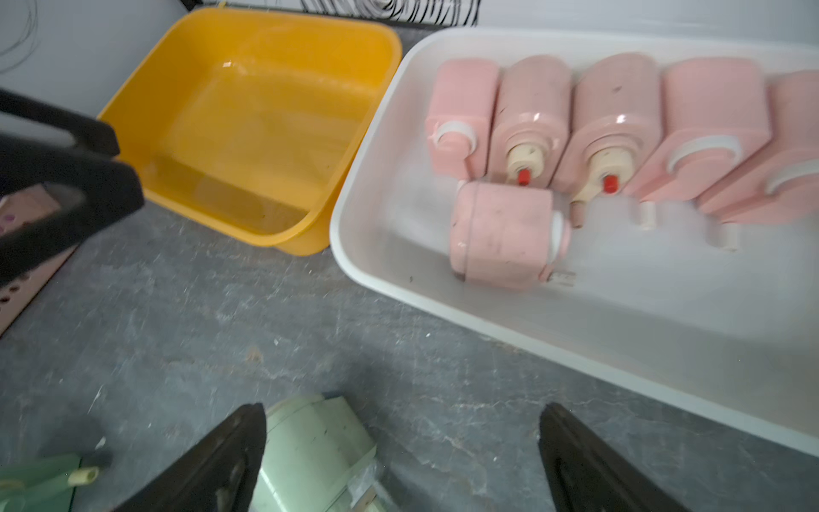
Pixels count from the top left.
**Question:** Please give the horizontal and the vertical move that line up the jaws with the pink sharpener seen at (x=510, y=237). (in mm)
**Answer:** 69 right, then 15 up

**Question:** left or right to line up w/ the white tray seen at (x=689, y=322)?
**Answer:** right

**Question:** Determine the left-right offset of the yellow box seen at (x=240, y=114) from the fingertips. (in mm)
**Answer:** 229 left

**Question:** you need to point at the yellow box seen at (x=240, y=114) - up or down in your camera picture?
**Answer:** up

**Question:** If I'm looking through this camera, how far away is the pink sharpener seen at (x=510, y=237)? (in mm) Just the number.
**Answer:** 185

**Question:** Along the direction of approach, how far does the yellow box seen at (x=240, y=114) lie ahead of the tips? (in mm) Just the number.
**Answer:** 376

